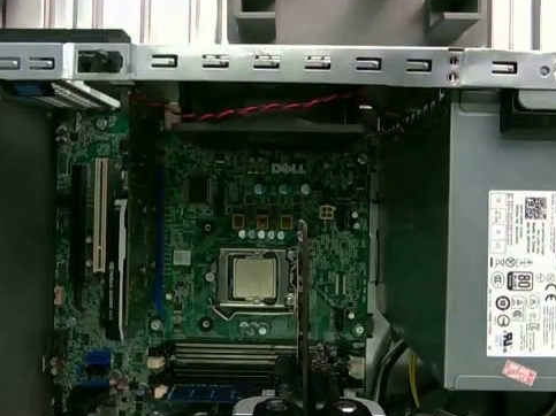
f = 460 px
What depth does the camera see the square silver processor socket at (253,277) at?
348 millimeters.
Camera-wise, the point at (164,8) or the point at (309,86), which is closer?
It looks like the point at (309,86) is nearer.
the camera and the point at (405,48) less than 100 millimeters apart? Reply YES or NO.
NO
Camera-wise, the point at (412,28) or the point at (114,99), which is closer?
The point at (114,99), it seems.
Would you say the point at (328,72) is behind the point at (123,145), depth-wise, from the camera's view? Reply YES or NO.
NO
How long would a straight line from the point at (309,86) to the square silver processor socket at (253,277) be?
Just about 184 millimeters.
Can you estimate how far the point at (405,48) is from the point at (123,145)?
It's about 232 millimeters.
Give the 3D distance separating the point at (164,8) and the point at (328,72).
I get 226 millimeters.
